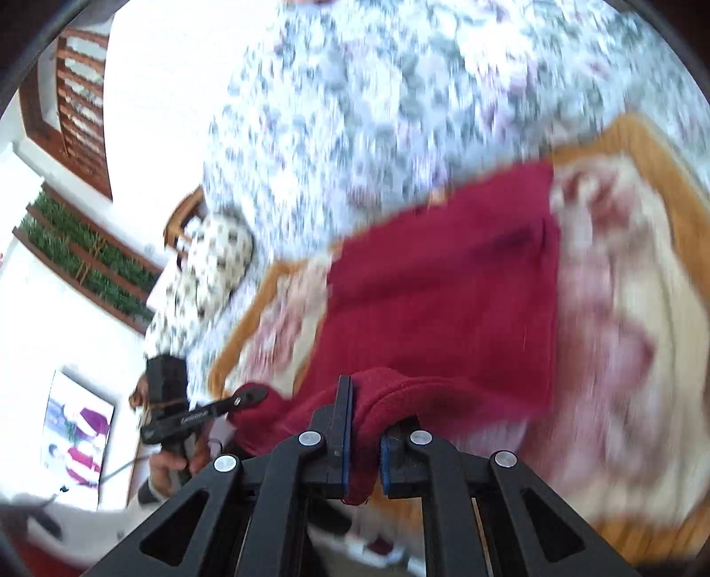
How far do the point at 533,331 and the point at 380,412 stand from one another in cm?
16.8

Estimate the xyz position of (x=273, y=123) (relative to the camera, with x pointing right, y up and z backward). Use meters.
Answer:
(-0.203, 0.464, -0.524)

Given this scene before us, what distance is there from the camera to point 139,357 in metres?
1.585

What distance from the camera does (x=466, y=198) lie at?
31.8 centimetres

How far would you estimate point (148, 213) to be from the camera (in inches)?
57.95

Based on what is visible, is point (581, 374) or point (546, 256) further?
point (546, 256)

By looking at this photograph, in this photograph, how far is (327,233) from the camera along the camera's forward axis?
68.2cm

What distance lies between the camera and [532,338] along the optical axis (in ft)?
0.611

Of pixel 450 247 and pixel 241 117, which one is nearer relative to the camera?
pixel 450 247

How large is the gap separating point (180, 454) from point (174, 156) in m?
1.760

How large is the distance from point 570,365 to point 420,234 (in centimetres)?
26.4

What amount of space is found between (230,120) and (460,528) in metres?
0.856

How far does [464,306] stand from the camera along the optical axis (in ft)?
0.852

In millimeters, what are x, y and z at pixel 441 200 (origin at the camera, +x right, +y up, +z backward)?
(139, 188, -407)

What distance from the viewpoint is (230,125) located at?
0.567 meters

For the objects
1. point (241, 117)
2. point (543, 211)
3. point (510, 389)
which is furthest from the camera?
point (241, 117)

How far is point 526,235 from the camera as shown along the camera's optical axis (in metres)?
0.222

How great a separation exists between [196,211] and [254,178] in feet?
2.788

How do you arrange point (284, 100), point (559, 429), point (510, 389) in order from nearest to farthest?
point (559, 429)
point (510, 389)
point (284, 100)

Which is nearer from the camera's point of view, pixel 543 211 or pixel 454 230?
pixel 543 211

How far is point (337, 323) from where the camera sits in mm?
431

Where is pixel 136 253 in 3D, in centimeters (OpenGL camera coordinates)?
(-178.2, 49.5, -163.7)

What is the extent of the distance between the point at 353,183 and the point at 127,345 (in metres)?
2.065
